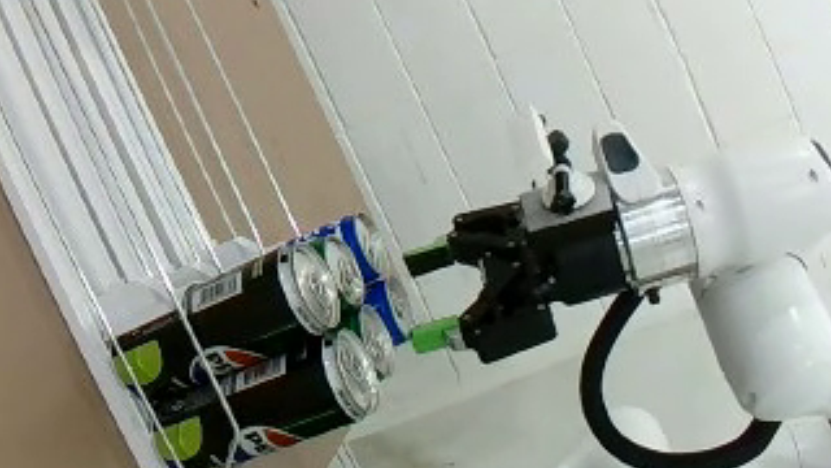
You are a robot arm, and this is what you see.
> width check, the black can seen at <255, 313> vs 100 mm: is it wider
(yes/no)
No.
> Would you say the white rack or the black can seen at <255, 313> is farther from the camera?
The white rack.
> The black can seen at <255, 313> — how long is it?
About 140 mm.
